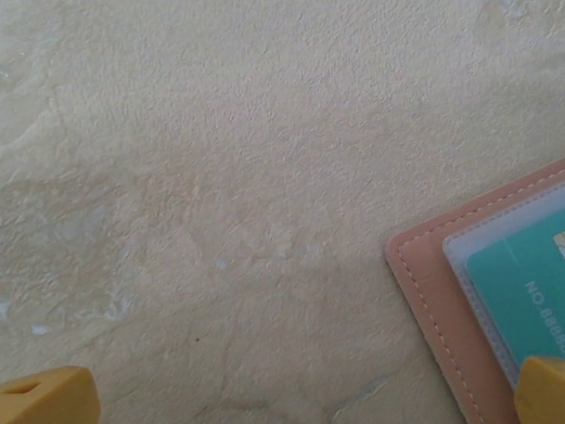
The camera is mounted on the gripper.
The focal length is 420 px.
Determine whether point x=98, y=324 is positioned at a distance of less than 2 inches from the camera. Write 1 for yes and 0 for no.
0
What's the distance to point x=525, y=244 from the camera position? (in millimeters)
105 millimeters
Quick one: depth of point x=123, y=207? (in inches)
4.7 inches
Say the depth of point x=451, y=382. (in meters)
0.105 meters
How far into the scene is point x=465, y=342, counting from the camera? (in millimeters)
106 millimeters
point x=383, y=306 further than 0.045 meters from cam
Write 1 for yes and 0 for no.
1
